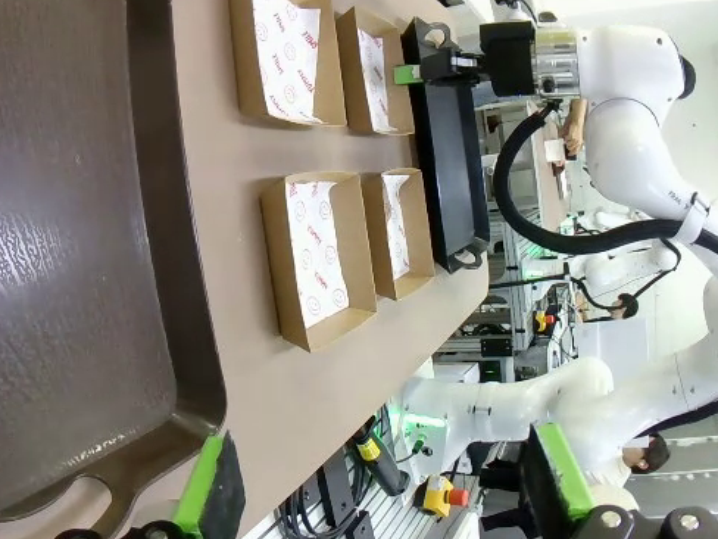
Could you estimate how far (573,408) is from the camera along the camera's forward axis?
824 mm

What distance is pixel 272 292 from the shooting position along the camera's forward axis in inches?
17.16

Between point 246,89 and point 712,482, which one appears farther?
point 712,482

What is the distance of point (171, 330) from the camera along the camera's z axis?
1.077 ft

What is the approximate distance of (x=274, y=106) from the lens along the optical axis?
1.470 ft

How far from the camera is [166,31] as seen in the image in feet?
0.99

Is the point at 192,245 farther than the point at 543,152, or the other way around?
the point at 543,152

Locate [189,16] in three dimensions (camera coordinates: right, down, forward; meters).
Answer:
(-0.130, -0.190, 0.358)

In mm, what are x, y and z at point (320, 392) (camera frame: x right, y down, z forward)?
(-37, 114, 486)

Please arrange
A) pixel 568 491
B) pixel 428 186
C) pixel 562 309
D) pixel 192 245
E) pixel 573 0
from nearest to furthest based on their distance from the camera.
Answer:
pixel 568 491 → pixel 192 245 → pixel 428 186 → pixel 562 309 → pixel 573 0

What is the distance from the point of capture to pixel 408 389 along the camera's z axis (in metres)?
1.02

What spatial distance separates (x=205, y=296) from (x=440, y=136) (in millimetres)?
599

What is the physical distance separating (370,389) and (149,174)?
1.163ft

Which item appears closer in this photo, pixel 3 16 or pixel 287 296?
pixel 3 16

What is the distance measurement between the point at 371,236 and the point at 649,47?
15.26 inches

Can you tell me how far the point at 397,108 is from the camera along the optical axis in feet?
2.27

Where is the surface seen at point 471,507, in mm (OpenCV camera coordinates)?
(288, 618, 1268)

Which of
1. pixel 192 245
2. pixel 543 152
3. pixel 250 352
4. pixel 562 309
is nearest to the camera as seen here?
pixel 192 245

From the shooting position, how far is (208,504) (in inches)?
3.99

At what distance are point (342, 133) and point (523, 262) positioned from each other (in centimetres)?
237.4

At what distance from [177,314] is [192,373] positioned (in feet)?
0.13

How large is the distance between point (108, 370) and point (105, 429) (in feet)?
0.11

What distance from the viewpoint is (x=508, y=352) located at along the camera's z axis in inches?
106.54
